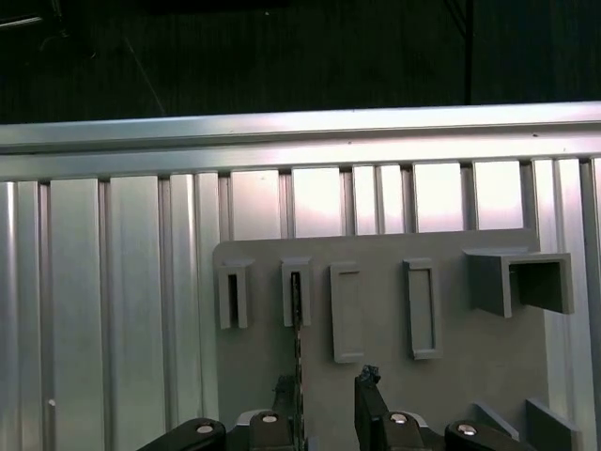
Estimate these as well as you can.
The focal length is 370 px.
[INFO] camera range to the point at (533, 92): 1087 mm
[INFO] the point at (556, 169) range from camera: 244 mm
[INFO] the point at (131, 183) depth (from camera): 240 mm
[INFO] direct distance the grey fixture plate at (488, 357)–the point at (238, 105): 998 mm
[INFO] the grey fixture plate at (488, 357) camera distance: 232 mm
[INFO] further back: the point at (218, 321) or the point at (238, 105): the point at (238, 105)
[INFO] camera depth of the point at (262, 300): 233 mm
